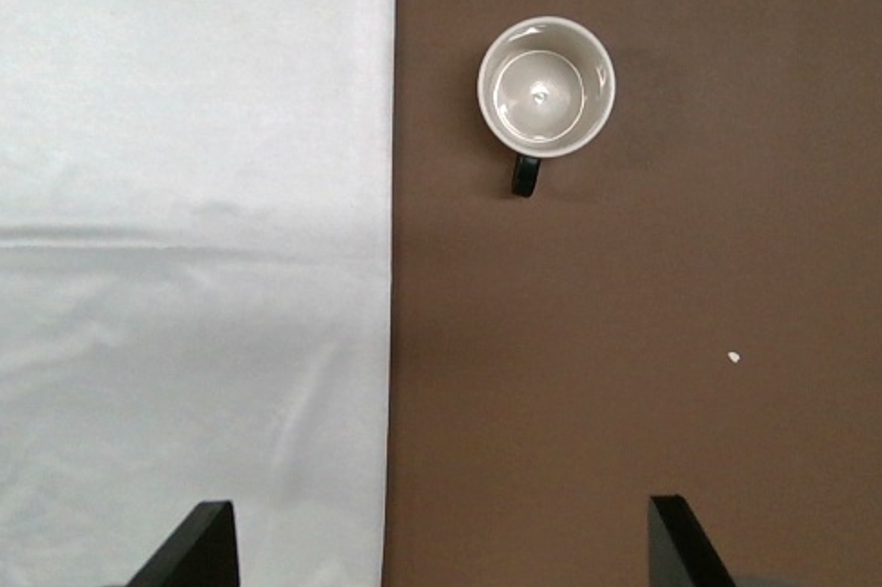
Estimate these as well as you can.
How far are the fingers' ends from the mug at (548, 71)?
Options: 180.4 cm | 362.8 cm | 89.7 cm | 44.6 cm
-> 44.6 cm
